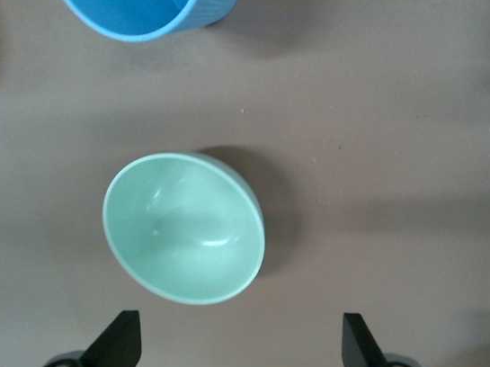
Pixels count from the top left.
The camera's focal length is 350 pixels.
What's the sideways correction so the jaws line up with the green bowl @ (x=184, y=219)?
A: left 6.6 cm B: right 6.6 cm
A
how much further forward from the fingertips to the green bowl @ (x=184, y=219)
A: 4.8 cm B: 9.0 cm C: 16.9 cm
C
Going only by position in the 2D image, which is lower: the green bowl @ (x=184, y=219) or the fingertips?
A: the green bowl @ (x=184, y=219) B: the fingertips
B
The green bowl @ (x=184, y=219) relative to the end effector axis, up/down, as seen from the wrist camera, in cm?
Up 1.7 cm
